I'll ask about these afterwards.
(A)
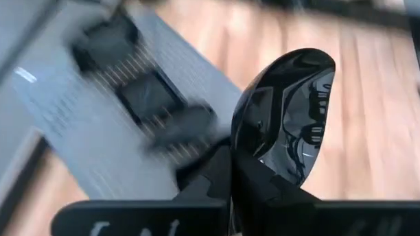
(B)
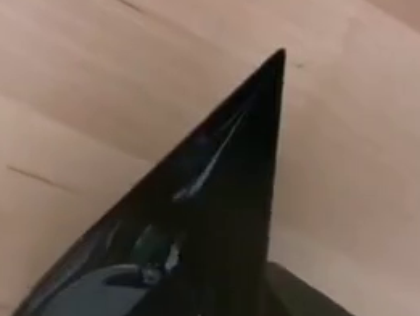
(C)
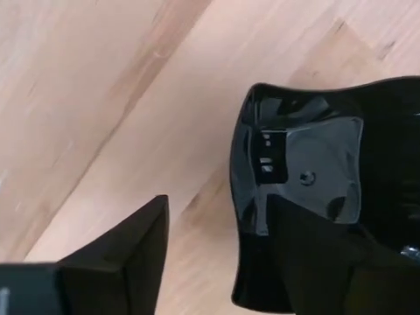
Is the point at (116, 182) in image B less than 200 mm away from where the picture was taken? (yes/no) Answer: Yes.
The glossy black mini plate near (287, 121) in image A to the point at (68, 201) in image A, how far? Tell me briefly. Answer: About 372 mm, straight-line.
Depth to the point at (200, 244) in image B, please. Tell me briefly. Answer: 91 mm from the camera.
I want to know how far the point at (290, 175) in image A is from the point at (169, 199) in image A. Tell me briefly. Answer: approx 152 mm
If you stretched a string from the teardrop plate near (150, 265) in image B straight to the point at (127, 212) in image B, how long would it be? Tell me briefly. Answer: Best guess: 10 mm.
